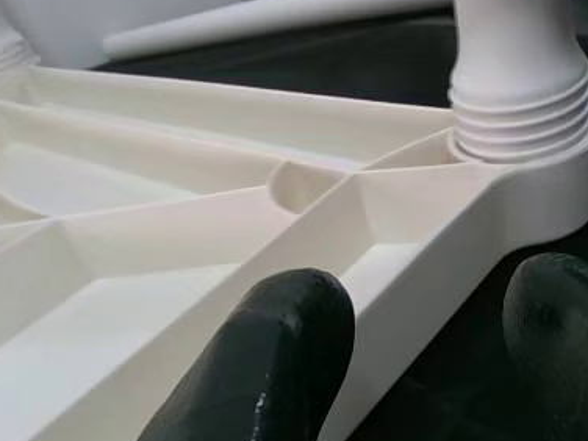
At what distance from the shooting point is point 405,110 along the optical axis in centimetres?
22.9

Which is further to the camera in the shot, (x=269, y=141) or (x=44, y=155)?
(x=44, y=155)

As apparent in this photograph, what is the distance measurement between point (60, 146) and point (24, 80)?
0.470 ft

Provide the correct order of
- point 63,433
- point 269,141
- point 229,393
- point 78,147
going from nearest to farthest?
point 229,393 < point 63,433 < point 269,141 < point 78,147

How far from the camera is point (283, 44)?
1.658 feet

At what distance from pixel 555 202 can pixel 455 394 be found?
0.070 meters

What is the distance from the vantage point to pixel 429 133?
22.3 centimetres

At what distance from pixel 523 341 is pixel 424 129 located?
0.472ft

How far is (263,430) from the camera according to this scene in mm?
61

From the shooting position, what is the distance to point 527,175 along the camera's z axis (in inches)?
7.05

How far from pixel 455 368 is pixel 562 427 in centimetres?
9.3

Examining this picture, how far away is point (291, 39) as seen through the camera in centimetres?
51.2

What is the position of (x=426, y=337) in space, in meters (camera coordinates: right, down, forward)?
(0.038, 0.033, 0.172)

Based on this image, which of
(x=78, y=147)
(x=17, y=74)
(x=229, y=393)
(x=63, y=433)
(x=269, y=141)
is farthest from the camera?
(x=17, y=74)

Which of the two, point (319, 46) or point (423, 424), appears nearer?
point (423, 424)

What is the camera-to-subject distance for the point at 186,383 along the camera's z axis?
6.9cm

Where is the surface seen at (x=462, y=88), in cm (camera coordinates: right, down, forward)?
(5.3, -4.2, 19.0)

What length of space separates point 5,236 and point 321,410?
21.5cm

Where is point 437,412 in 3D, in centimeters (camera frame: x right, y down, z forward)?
(3.7, 5.0, 15.7)

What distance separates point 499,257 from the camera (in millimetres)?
192

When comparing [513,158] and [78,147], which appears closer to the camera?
[513,158]

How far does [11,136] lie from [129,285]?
26.2 centimetres

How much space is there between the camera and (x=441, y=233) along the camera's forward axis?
164 millimetres
